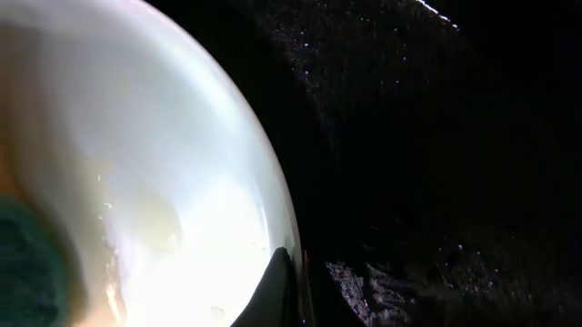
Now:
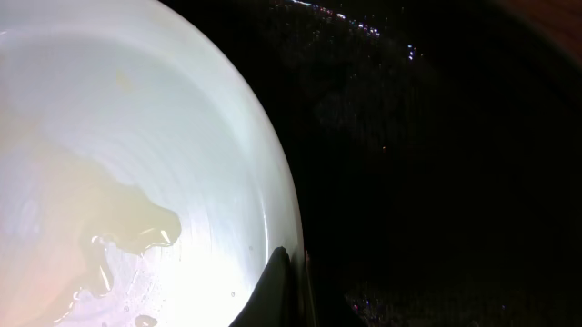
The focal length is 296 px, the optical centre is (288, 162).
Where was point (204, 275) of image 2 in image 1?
[143, 229]
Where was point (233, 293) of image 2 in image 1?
[172, 241]
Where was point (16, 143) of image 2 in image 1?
out of view
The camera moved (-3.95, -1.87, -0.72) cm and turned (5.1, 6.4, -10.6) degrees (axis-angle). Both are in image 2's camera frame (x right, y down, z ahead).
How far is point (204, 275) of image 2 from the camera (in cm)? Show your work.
Match in image 1: (143, 229)
Lens distortion: small
Corrected for the turn = (143, 229) rotated by (-5.1, -6.4, 10.6) degrees = (82, 229)
Disparity in x = 82 - 204 = -122 px
Pixels from centre = 82 - 288 = -206 px
Depth = (focal length * move right - pixels from centre * move ahead) / disparity = (296 * (-3.95) - (-206) * (-0.72)) / (-122) = (-1169.2 - 148.32) / (-122) = -1317.52 / (-122) = 10.8 cm
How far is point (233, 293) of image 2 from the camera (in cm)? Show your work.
Match in image 1: (172, 241)
Lens distortion: small
Corrected for the turn = (172, 241) rotated by (-5.1, -6.4, 10.6) degrees = (112, 247)
Disparity in x = 112 - 233 = -121 px
Pixels from centre = 112 - 288 = -176 px
Depth = (focal length * move right - pixels from centre * move ahead) / disparity = (296 * (-3.95) - (-176) * (-0.72)) / (-121) = (-1169.2 - 126.72) / (-121) = -1295.92 / (-121) = 10.7 cm
